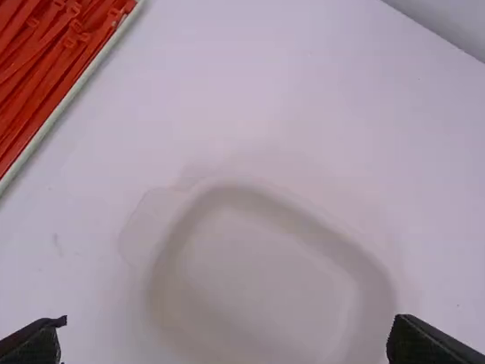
Q: Is the target, the small pale container at (269, 286), left or right of where the fingers are?
A: right
Q: How far to go forward till I'm level with the small pale container at (269, 286), in mm? Roughly is fine.
A: 160 mm
